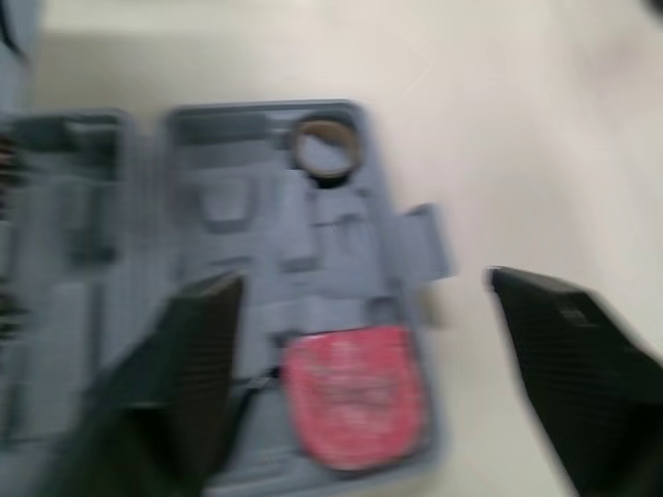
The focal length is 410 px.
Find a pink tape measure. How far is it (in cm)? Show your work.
Location: (353, 382)
Endpoints: (342, 331), (370, 468)
Span in pixels = sqrt((370 - 342)**2 + (468 - 331)**2) = 140 px
True span ~ 5.7 cm
Depth = focal length * true span / span in pixels = 410 * 5.7 / 140 = 16.7 cm
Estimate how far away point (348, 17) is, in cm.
29.4
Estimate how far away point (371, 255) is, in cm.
21.2
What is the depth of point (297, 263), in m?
0.207
